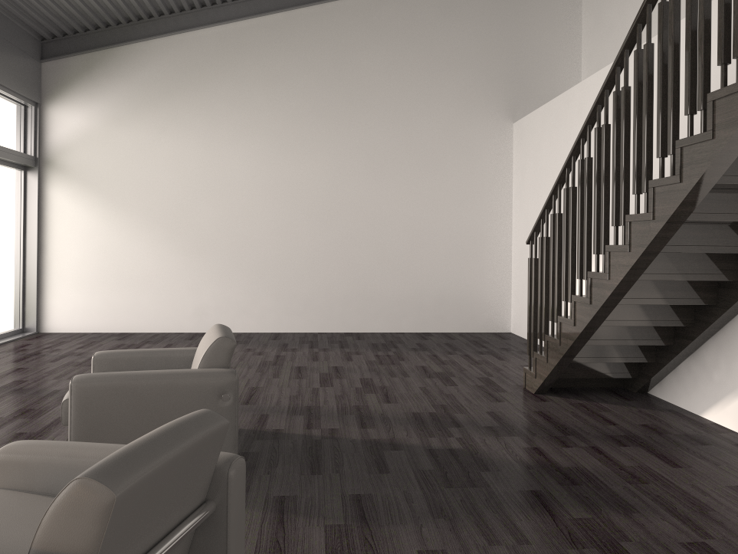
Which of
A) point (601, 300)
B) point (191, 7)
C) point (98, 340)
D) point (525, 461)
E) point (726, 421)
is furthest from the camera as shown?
point (191, 7)

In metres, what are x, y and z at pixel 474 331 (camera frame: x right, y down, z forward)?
(1.51, 0.77, 9.72)

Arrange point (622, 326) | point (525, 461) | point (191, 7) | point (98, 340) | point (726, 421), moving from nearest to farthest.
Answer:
point (525, 461)
point (726, 421)
point (622, 326)
point (98, 340)
point (191, 7)

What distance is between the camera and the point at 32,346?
26.3ft

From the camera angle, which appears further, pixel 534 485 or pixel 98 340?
pixel 98 340

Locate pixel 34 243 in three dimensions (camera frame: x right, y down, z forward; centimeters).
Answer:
(-445, -45, 910)

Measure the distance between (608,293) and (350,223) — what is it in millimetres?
5627

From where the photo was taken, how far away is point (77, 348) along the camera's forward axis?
7924 millimetres

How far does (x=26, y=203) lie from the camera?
29.7 feet

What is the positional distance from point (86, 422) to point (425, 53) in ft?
24.7

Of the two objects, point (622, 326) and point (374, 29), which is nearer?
point (622, 326)

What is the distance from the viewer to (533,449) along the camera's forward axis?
4130mm

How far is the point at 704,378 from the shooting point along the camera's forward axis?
16.1 ft

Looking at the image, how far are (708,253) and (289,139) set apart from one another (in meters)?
6.33

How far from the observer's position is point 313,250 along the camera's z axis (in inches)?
374

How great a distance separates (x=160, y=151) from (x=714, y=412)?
24.3 feet

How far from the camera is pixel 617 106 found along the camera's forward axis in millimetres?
4107

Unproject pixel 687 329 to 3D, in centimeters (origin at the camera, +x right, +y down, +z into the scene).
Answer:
(232, 38, 493)

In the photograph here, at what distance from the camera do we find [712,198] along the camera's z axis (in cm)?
367

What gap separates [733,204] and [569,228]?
1.32 m

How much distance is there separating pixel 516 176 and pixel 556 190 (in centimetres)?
439

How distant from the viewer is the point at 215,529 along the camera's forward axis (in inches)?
84.0

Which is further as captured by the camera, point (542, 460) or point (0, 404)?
point (0, 404)
